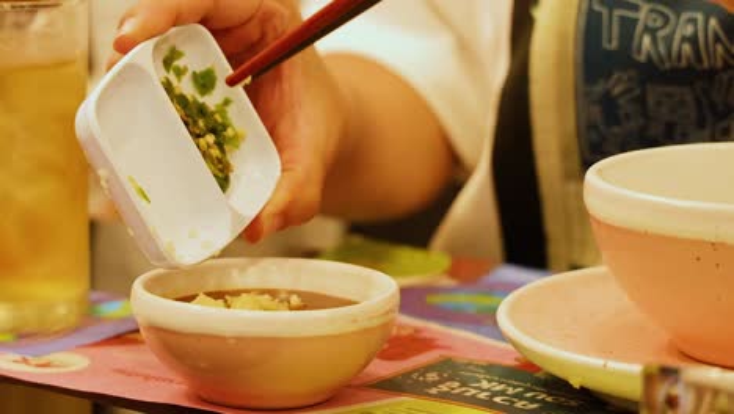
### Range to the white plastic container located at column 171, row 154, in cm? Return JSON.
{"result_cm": 79.1}

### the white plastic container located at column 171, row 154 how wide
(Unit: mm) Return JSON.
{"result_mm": 69}

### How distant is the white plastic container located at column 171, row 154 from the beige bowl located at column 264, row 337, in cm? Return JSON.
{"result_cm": 10.6}

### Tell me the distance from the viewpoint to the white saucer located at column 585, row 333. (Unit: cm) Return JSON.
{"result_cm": 78.9}

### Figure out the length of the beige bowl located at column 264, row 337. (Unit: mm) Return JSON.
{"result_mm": 96}

